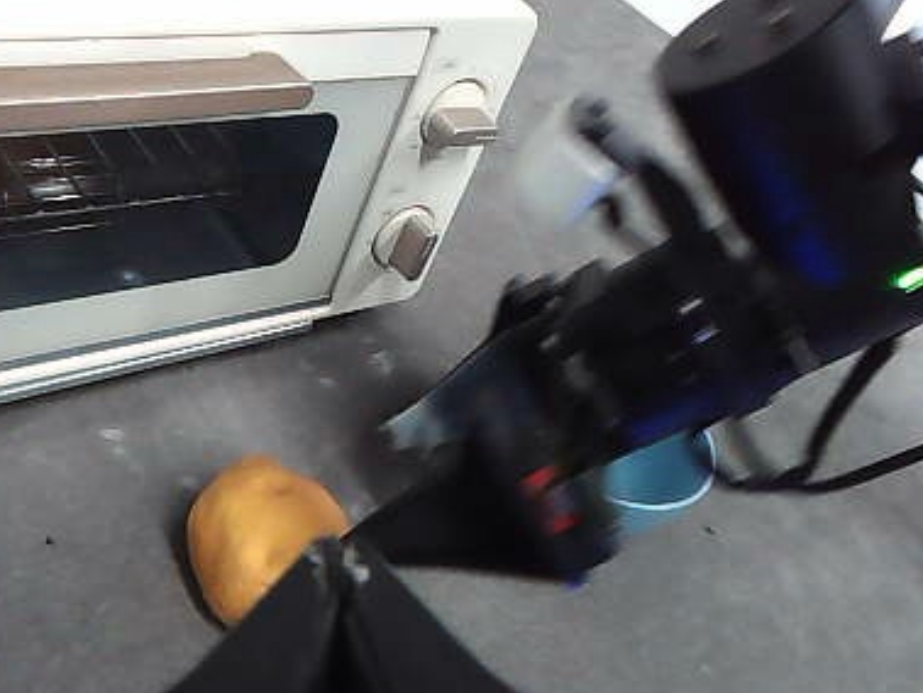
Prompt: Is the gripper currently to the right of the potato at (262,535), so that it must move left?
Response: yes

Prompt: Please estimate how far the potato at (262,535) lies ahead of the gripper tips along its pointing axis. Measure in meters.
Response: Roughly 0.283 m.

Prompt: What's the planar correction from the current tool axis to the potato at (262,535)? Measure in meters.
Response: Left by 0.031 m / down by 0.153 m.

